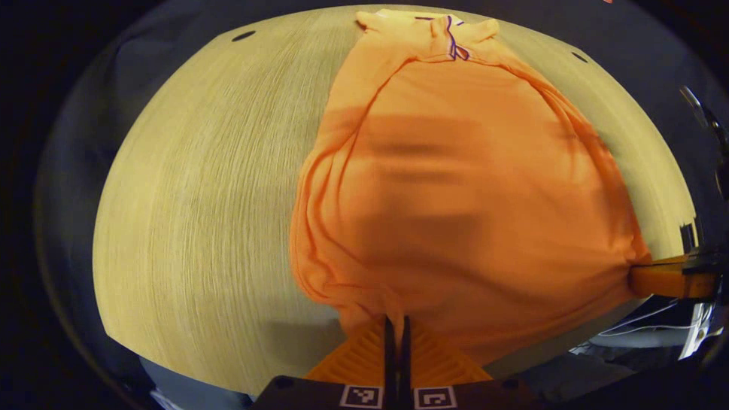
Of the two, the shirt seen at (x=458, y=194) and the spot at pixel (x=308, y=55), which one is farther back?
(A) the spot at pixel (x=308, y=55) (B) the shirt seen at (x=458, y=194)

(A) the spot at pixel (x=308, y=55)

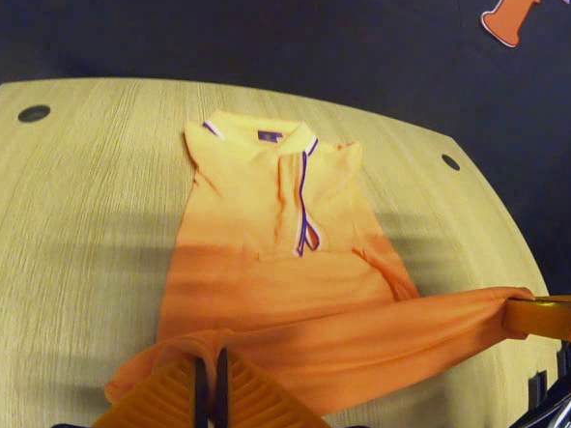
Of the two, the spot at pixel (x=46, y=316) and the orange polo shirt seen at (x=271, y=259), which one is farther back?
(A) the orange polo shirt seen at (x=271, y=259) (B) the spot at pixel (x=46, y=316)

(A) the orange polo shirt seen at (x=271, y=259)

